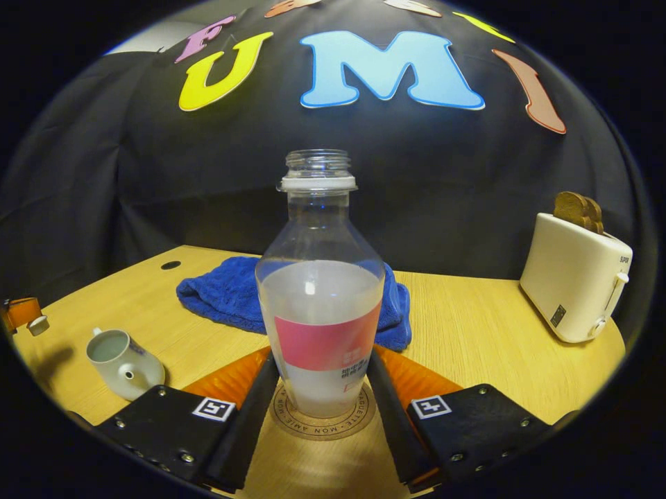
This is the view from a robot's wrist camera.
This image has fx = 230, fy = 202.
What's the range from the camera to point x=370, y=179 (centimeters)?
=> 37.0
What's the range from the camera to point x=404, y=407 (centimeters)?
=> 6.7
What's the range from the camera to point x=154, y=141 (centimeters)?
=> 44.3
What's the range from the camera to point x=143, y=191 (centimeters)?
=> 52.0
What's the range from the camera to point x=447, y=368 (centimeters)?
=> 16.9
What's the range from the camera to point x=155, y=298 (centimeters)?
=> 29.8
